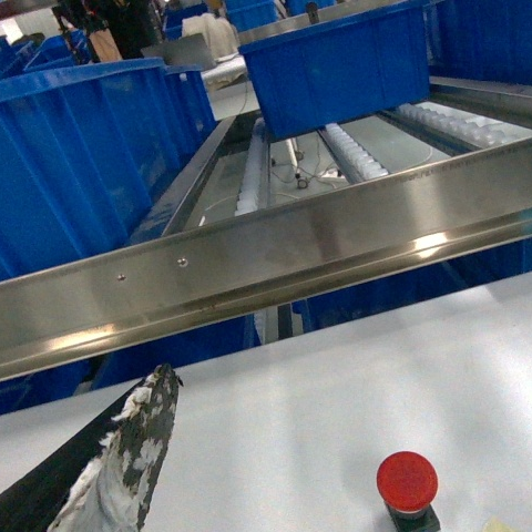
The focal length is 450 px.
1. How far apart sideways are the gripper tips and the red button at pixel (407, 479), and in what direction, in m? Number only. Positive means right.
+0.044
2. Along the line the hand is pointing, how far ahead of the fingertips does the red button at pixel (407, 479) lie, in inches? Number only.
4.0
